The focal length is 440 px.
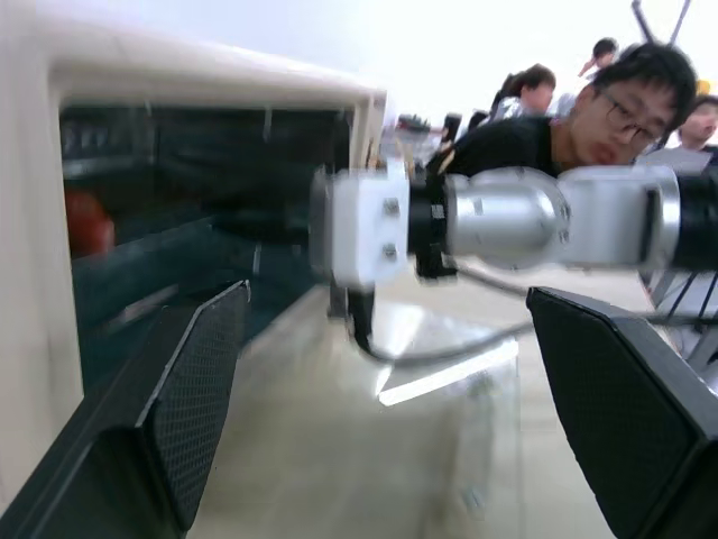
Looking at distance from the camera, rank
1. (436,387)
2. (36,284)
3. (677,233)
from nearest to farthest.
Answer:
(36,284) → (677,233) → (436,387)

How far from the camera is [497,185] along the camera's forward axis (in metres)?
0.231

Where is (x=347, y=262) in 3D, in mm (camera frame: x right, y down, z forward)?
(-5, -4, 198)

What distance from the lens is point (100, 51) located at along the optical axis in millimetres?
104

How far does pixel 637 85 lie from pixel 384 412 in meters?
0.933

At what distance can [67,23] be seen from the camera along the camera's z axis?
9.7 cm

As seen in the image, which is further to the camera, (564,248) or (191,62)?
(564,248)

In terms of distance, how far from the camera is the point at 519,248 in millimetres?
228

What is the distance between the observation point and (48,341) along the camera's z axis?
4.52 inches

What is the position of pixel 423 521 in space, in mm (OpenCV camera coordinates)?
(33, 128, 224)

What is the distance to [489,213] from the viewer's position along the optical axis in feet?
0.732

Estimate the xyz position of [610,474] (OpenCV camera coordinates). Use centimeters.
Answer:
(4.0, 3.3, 7.0)

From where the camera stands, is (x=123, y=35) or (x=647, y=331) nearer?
(x=647, y=331)

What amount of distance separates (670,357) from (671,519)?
22 mm

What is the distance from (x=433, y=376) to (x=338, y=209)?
0.183 meters

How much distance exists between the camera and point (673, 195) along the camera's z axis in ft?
0.717

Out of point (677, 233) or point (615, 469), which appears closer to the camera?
point (615, 469)

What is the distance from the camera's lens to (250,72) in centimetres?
15.5

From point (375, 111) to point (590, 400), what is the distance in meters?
0.256

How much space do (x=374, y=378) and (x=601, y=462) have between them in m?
0.253

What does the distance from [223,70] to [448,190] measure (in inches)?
5.04

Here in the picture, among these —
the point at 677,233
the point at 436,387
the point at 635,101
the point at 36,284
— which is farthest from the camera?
the point at 635,101

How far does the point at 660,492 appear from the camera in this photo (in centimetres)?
6.0
